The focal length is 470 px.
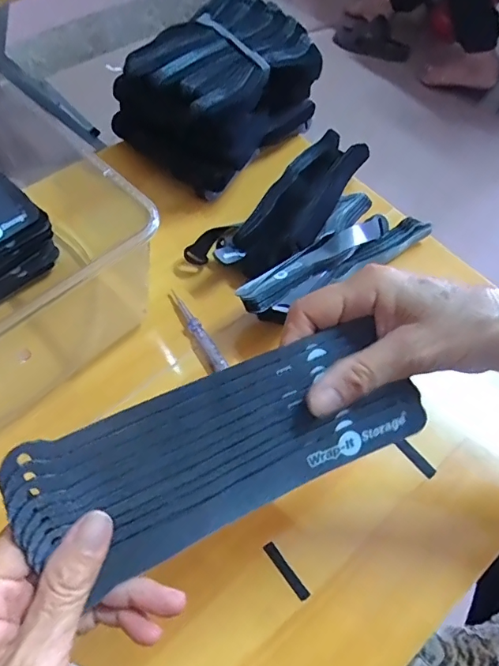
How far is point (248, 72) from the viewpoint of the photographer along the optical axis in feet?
1.67

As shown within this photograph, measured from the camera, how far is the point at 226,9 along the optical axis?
56.4 cm

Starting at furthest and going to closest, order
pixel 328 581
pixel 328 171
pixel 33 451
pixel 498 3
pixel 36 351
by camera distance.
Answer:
pixel 498 3
pixel 328 171
pixel 36 351
pixel 328 581
pixel 33 451

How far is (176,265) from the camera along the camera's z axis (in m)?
0.51

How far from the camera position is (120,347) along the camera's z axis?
0.46 meters

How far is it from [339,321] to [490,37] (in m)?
1.70

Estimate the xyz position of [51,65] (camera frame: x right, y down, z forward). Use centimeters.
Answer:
(-67.1, -90.5, 158.7)

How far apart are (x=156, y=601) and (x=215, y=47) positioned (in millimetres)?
537

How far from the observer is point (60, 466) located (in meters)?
0.21

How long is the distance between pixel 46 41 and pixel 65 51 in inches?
2.55

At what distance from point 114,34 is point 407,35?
997 mm

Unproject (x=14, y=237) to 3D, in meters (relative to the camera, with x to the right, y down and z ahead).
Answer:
(-0.223, -0.091, 0.446)

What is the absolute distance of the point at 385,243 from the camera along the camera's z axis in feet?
1.60

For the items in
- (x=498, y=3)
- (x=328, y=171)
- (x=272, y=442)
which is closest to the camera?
(x=272, y=442)

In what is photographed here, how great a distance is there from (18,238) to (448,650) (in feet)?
1.61

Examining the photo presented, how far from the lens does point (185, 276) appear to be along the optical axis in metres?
0.51

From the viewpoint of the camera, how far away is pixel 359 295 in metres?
0.24

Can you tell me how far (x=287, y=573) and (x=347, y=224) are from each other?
330 millimetres

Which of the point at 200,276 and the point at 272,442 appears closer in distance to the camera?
the point at 272,442

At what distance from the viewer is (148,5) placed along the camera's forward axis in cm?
163.1

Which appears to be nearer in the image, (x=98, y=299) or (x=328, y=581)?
(x=328, y=581)

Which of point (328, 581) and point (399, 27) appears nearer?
point (328, 581)

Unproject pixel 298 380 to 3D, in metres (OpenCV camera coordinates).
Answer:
(0.026, 0.025, 0.248)
